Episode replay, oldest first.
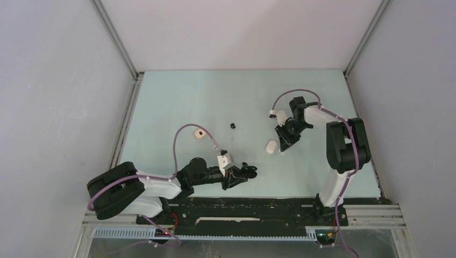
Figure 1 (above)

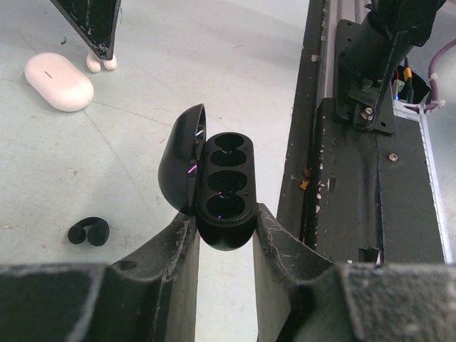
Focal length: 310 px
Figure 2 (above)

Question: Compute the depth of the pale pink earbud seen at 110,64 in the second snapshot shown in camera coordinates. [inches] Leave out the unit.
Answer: 12.1

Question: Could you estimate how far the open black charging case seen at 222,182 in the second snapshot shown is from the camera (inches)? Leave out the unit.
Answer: 5.3

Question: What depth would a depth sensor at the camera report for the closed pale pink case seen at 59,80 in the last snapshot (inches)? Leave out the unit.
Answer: 10.3

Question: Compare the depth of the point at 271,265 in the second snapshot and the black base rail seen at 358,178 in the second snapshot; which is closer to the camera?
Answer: point at 271,265 in the second snapshot

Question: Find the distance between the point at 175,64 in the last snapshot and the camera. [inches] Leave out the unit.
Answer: 13.1

